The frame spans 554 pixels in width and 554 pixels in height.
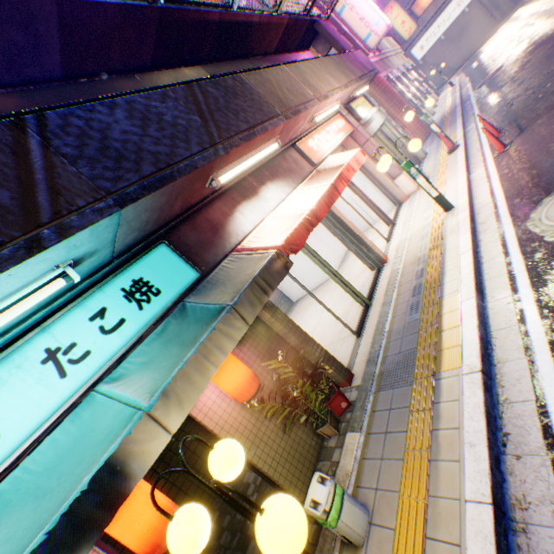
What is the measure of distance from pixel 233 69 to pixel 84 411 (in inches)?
361

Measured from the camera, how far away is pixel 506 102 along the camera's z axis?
10.1 metres

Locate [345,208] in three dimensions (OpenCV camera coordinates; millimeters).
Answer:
(3038, -3038, 12227)

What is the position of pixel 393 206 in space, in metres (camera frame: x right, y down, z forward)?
(4.74, -2.87, 11.28)

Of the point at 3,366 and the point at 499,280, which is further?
the point at 499,280

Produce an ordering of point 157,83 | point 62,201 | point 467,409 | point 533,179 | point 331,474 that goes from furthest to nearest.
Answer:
point 157,83
point 533,179
point 331,474
point 467,409
point 62,201

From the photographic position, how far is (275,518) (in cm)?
142

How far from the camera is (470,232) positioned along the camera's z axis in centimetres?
561

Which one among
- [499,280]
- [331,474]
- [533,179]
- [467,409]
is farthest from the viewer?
[533,179]

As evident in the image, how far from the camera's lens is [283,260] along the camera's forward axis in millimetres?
4066

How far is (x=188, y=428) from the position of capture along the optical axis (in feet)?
21.3

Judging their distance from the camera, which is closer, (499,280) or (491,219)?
(499,280)

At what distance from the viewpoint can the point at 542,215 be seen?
4.62 metres

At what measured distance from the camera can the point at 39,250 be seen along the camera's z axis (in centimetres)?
221

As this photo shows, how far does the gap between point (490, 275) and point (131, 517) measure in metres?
5.72

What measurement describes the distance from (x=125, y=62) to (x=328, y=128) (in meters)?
5.83

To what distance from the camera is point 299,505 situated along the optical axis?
1.51 m

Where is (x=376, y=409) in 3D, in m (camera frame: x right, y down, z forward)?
(1.51, 2.00, 4.18)

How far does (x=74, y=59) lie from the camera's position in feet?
15.1

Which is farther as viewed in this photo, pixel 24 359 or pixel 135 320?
pixel 135 320

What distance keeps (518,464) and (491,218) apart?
482 cm

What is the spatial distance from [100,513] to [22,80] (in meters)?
5.81

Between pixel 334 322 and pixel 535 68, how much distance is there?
12.2 m
